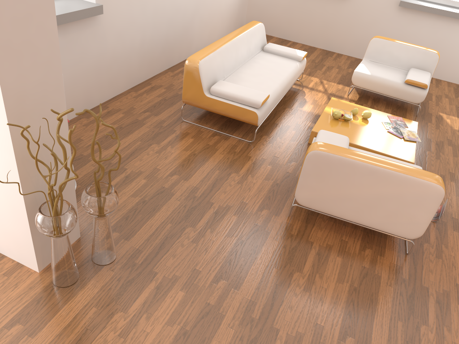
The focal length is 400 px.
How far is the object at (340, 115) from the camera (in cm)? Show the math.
Opposite edges: (331, 112), (352, 116)
True span ≈ 23.7 cm
Apparent span = √((352 - 331)² + (116 - 112)²) = 21 px
Depth = focal length × true span / apparent span = 400 × 23.7 / 21 = 451.4 cm
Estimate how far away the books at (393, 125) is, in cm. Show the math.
Opposite edges: (383, 125), (407, 127)
True span ≈ 26.2 cm
Apparent span = √((407 - 383)² + (127 - 125)²) = 24 px
Depth = focal length × true span / apparent span = 400 × 26.2 / 24 = 436.7 cm
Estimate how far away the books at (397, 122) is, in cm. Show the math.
Opposite edges: (387, 115), (407, 128)
True span ≈ 26.2 cm
Apparent span = √((407 - 387)² + (128 - 115)²) = 24 px
Depth = focal length × true span / apparent span = 400 × 26.2 / 24 = 436.7 cm
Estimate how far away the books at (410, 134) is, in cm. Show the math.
Opposite edges: (400, 128), (420, 141)
True span ≈ 25.3 cm
Apparent span = √((420 - 400)² + (141 - 128)²) = 24 px
Depth = focal length × true span / apparent span = 400 × 25.3 / 24 = 421.7 cm
